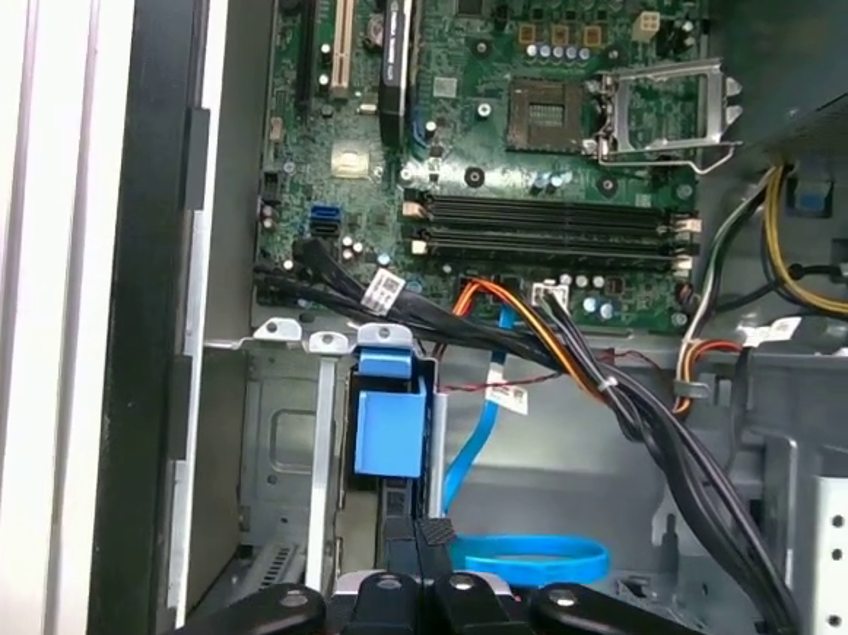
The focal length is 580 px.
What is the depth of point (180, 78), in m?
0.17
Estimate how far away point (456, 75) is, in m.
0.33
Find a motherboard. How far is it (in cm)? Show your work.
Position in the image: (495, 121)
Edge pixels: (267, 115), (701, 150)
Size in pixels = sqrt((701 - 267)^2 + (150 - 115)^2) = 435 px
Actual size ≈ 23.9 cm
Depth = focal length * actual size / size in pixels = 580 * 23.9 / 435 = 31.9 cm
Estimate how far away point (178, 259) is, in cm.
17.2
